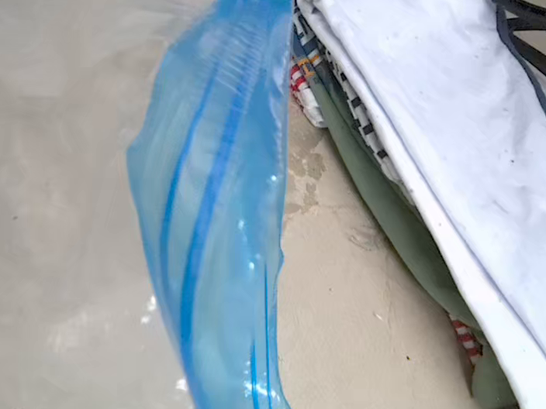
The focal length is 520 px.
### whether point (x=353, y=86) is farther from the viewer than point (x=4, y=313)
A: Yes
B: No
A

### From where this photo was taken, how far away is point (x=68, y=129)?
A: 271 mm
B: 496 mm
A

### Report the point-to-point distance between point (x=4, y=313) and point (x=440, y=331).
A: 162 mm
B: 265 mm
B

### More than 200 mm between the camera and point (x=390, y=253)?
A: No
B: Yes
B

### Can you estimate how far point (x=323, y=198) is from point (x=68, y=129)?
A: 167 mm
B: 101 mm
A

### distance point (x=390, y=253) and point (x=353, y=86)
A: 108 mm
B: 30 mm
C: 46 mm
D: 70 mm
A

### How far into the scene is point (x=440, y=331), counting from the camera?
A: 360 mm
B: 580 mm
A

